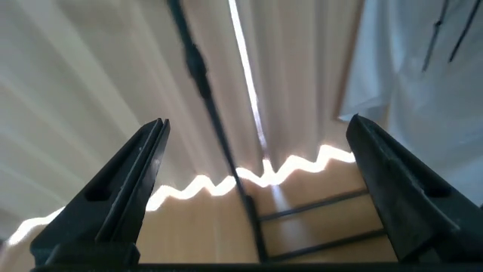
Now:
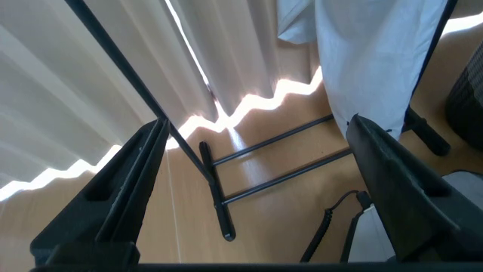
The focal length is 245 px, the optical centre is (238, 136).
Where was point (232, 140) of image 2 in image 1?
[275, 197]
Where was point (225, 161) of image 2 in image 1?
[270, 218]
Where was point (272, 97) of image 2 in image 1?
[315, 160]
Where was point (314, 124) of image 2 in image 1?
[356, 193]
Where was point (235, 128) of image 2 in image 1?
[279, 185]
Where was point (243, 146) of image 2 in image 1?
[287, 206]
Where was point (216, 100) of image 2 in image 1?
[265, 157]
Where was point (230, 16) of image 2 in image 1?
[300, 99]
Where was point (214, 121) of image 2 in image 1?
[260, 176]
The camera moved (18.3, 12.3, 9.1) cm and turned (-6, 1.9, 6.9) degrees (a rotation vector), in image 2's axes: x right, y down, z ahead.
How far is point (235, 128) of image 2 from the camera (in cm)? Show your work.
In image 1: (279, 185)
Lens distortion: small
Without the rotation = (279, 185) rotated by (6, -1.9, -6.9) degrees = (274, 154)
Shift in x = 274 − 235 = 39 px
Pixels from centre = 274 − 238 = 36 px
Depth = (focal length × move right − pixels from centre × move ahead) / shift = (245 × 18.3 − 36 × 9.1) / 39 = (4483.5 − 327.6) / 39 = 4155.9 / 39 = 106.6 cm
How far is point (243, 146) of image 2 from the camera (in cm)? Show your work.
In image 1: (287, 206)
Lens distortion: small
Without the rotation = (287, 206) rotated by (6, -1.9, -6.9) degrees = (284, 173)
Shift in x = 284 − 243 = 41 px
Pixels from centre = 284 − 238 = 46 px
Depth = (focal length × move right − pixels from centre × move ahead) / shift = (245 × 18.3 − 46 × 9.1) / 41 = (4483.5 − 418.6) / 41 = 4064.9 / 41 = 99.1 cm
